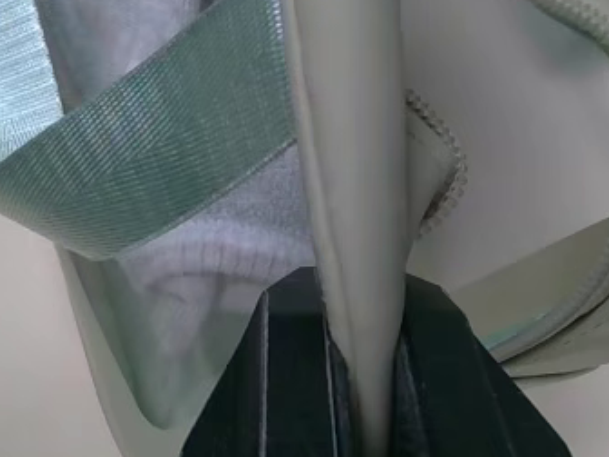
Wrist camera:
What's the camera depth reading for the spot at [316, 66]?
That's 7.2 cm.
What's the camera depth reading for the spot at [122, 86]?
That's 10.3 cm.
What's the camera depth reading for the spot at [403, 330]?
That's 7.1 cm.
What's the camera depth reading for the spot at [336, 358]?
That's 6.9 cm.
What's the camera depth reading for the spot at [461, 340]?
That's 7.0 cm.
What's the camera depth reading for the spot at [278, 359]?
That's 6.7 cm.
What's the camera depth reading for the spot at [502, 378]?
Roughly 6.8 cm from the viewpoint.
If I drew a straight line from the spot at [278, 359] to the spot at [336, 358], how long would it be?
It's about 0.6 cm.
